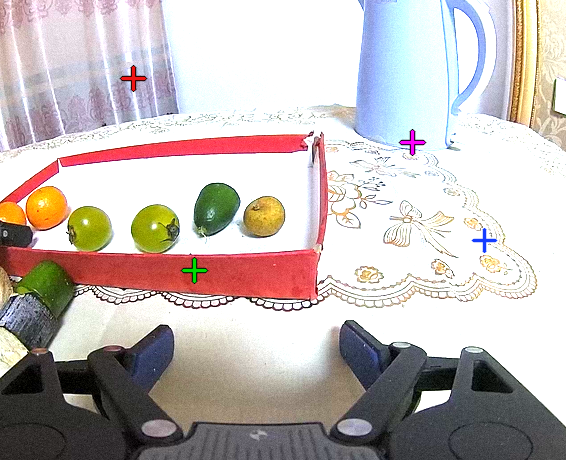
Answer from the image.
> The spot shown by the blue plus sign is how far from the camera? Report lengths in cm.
22.9 centimetres
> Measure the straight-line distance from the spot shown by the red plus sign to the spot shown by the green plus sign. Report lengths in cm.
123.2 centimetres
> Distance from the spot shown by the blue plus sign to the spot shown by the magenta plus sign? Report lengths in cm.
21.4 centimetres
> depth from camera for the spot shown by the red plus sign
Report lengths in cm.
110.6 centimetres
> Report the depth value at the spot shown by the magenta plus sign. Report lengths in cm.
40.5 centimetres
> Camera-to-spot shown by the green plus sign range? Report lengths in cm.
17.4 centimetres
